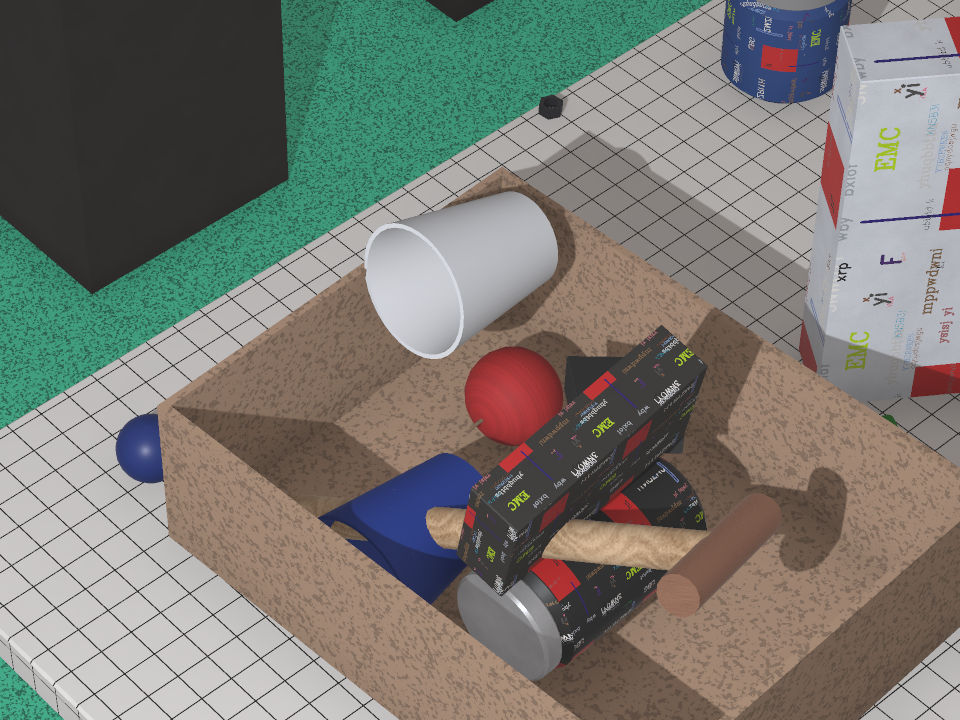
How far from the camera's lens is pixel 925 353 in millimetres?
1960

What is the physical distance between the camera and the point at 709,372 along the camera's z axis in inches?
75.10

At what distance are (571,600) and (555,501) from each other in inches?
3.64

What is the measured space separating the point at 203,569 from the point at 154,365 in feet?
0.59

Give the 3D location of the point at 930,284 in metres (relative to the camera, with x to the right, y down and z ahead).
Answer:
(0.286, -0.048, 1.914)

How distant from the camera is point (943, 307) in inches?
76.02

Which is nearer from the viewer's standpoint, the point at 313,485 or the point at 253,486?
the point at 253,486

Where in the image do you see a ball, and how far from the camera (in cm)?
(141, 449), 189.7 cm

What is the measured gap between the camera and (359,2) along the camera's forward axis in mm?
3570

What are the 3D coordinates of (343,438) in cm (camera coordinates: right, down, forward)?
(-8.8, 5.1, 195.3)

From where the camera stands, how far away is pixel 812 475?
6.189ft

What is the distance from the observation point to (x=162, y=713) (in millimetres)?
1801

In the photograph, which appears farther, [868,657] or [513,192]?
[513,192]

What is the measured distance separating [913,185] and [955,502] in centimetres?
19.9

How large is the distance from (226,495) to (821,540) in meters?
0.38

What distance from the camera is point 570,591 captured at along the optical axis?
1.77 meters

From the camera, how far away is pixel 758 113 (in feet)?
7.17

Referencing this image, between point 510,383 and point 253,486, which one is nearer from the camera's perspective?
point 253,486

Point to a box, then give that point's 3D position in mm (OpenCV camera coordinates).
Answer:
(580, 459), at (57, 57, 1715)
